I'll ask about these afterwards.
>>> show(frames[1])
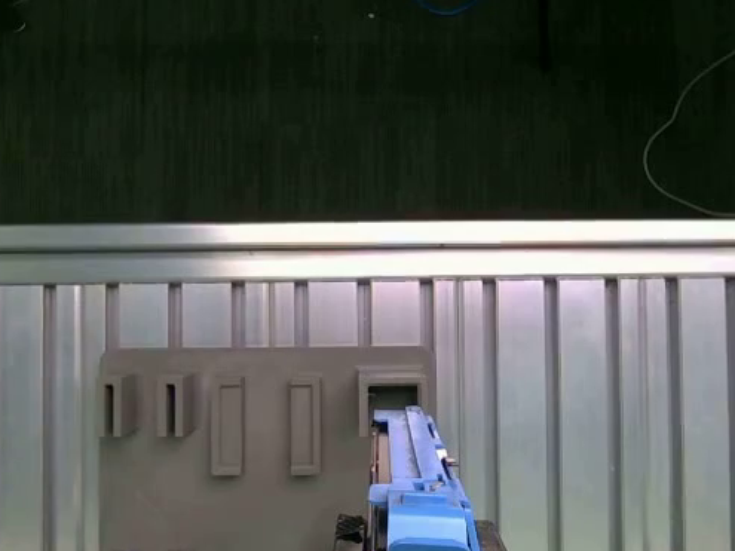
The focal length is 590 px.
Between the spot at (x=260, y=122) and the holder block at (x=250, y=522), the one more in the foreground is the holder block at (x=250, y=522).
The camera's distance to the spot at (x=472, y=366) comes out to thirty-seven centimetres.
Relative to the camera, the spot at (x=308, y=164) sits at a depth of one hundred nineteen centimetres.
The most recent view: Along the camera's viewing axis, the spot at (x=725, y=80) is one hundred twenty-three centimetres out.
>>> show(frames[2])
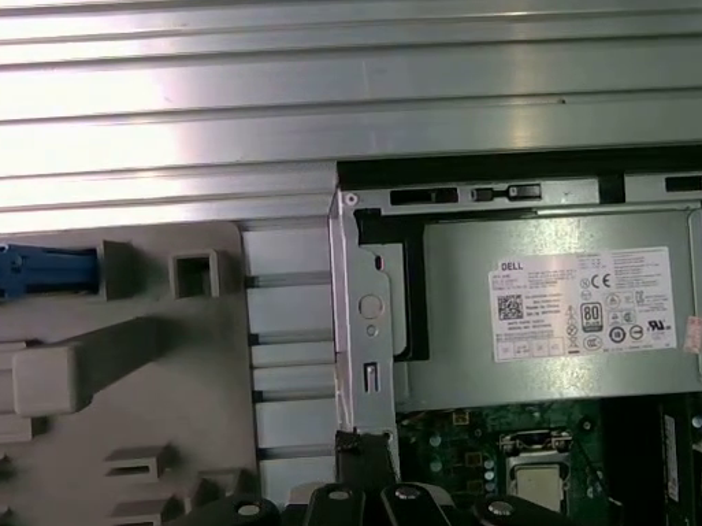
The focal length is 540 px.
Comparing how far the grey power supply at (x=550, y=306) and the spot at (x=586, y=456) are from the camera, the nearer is the grey power supply at (x=550, y=306).
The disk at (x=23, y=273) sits twenty-five centimetres from the camera.
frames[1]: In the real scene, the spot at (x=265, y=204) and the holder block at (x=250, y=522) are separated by eighty-nine centimetres, point to point.
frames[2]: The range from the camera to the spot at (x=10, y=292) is twenty-four centimetres.
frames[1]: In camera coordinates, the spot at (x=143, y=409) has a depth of thirty-six centimetres.
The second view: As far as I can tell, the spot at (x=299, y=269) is thirty-eight centimetres from the camera.
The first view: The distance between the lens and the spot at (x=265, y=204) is one hundred nineteen centimetres.
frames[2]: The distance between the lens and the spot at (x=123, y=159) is thirty-seven centimetres.
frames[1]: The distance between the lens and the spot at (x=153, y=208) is one hundred eighteen centimetres.
